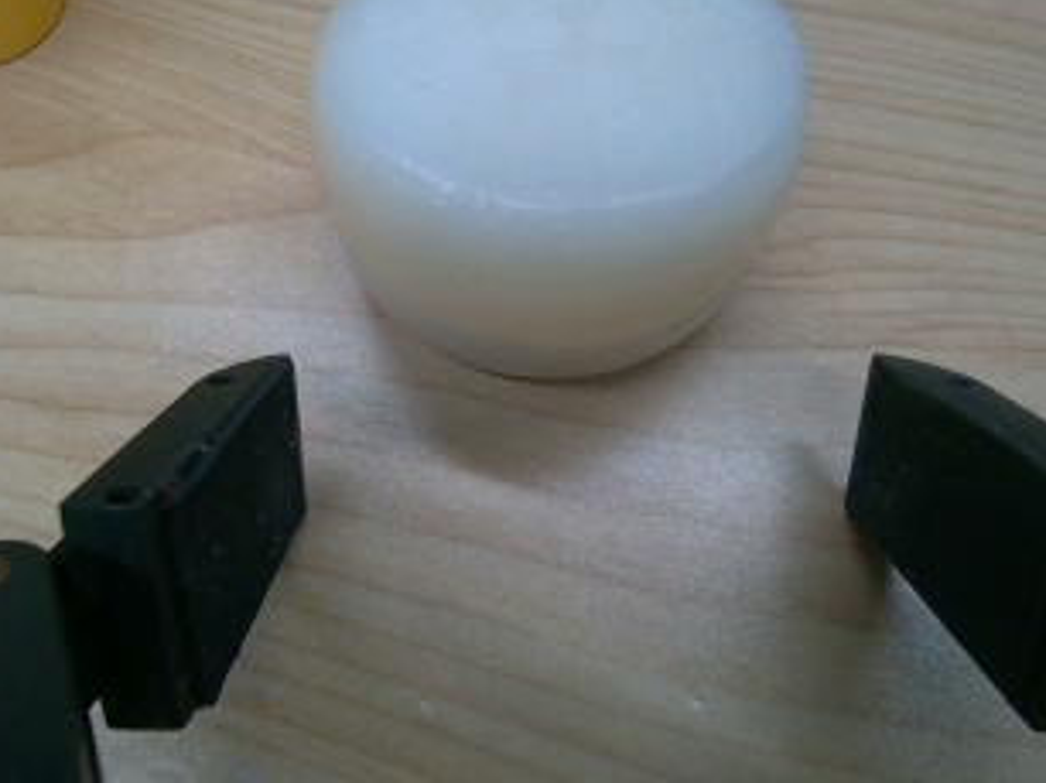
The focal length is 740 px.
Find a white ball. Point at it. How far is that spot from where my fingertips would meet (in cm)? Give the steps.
Where the fingertips would meet: at (573, 429), depth ≈ 11.2 cm
White ball: at (558, 100), depth ≈ 8.6 cm
Forward = object depth - fingertip depth = 8.6 - 11.2 = -2.6 cm
Right of the fingertips ≈ -0.4 cm
Down from the fingertips ≈ -4.0 cm
Straight-line distance = √(forward² + right² + down²) = √((-2.6)² + (-0.4)² + (-4.0)²) = 4.8 cm
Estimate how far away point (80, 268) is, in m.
0.12
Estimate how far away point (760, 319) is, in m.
0.12
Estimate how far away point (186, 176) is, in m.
0.13
